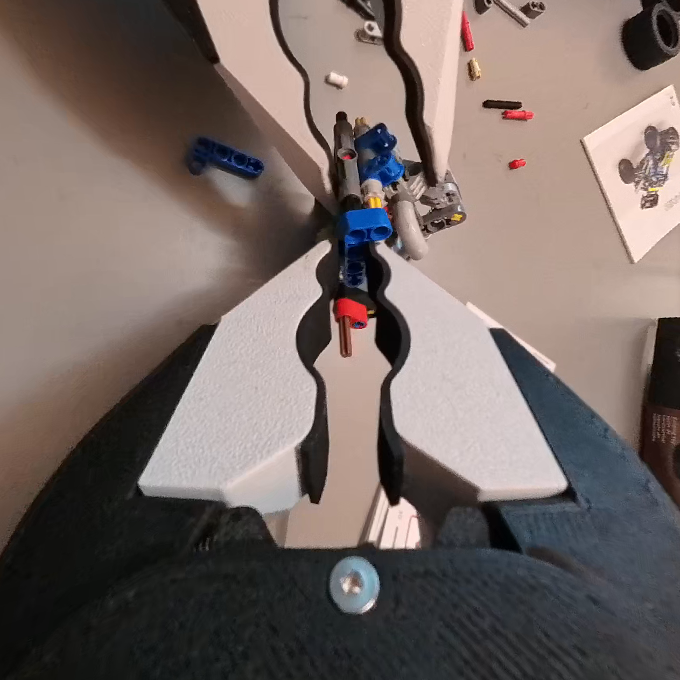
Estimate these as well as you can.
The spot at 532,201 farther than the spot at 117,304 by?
97 mm
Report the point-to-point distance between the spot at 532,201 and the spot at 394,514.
211 mm
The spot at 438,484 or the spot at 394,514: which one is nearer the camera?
the spot at 438,484
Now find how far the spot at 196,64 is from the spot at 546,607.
224 mm
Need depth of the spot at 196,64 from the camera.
185 mm
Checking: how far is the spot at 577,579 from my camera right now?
54 mm
